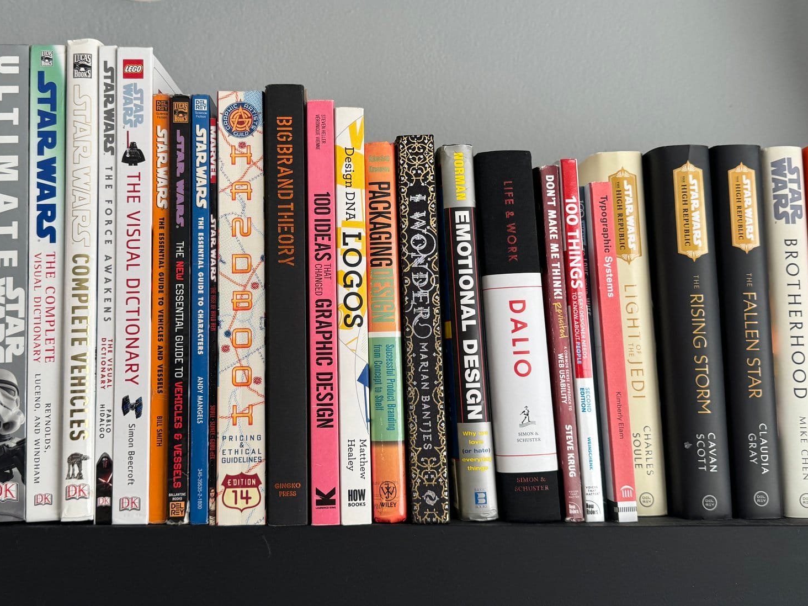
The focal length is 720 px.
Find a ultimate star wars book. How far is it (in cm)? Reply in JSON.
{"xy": [3, 282], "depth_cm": 46.6}
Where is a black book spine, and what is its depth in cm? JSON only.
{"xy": [286, 306], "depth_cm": 46.5}
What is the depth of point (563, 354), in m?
0.471
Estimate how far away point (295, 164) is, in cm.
47.7
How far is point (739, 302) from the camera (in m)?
0.472
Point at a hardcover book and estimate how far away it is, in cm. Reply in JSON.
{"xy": [43, 280], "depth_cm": 46.8}
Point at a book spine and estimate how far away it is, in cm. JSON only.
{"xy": [105, 285], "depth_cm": 46.9}
